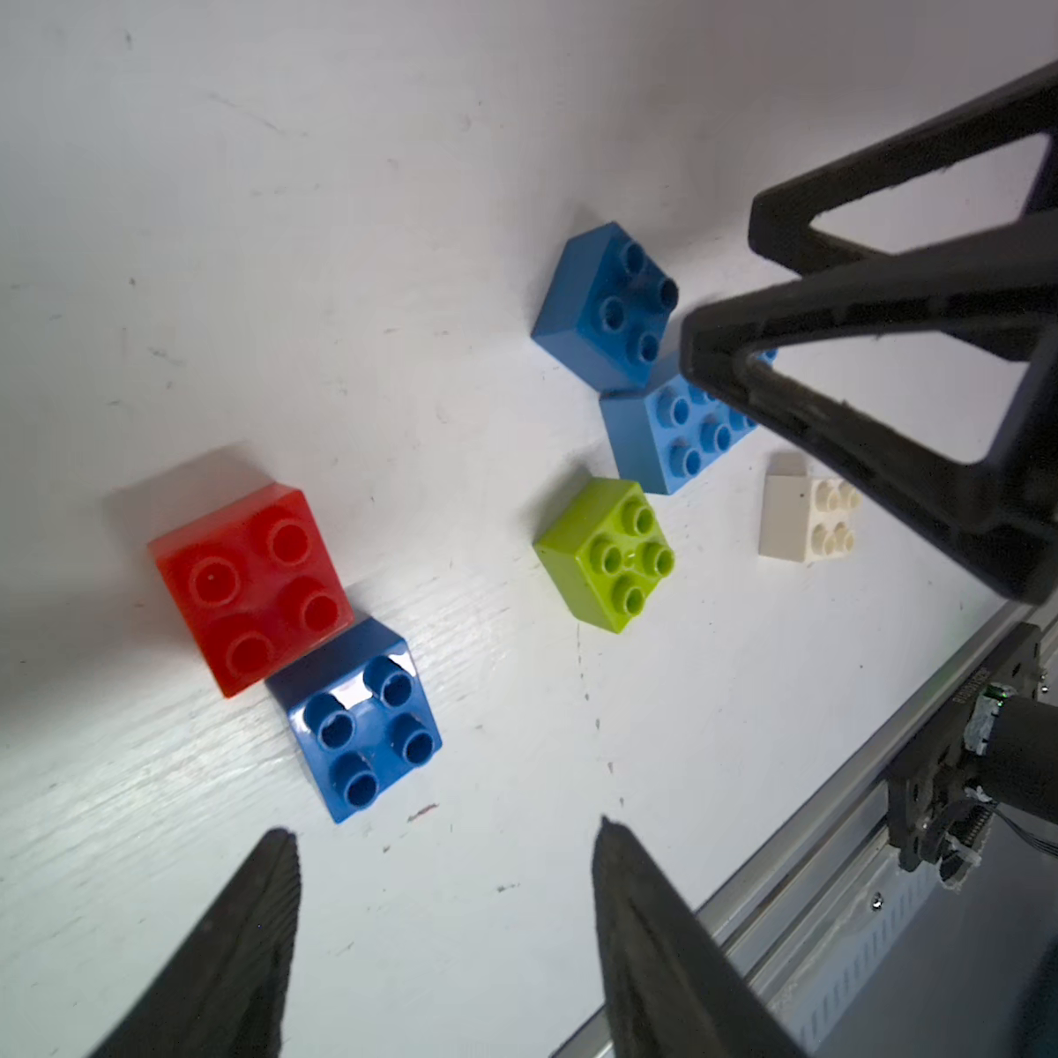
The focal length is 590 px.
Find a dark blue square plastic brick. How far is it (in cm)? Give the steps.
Pixel: (352, 696)
Edge pixels: (300, 747), (422, 686)
Size in pixels = sqrt((422 - 300)^2 + (747 - 686)^2) = 136 px
Real size ≈ 2.9 cm
Depth = focal length * real size / size in pixels = 590 * 2.9 / 136 = 12.6 cm
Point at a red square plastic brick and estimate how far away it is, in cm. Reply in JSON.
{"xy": [246, 563], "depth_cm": 11.9}
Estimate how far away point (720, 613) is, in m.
0.23
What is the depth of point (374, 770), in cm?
14.0
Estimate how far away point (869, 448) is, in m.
0.12
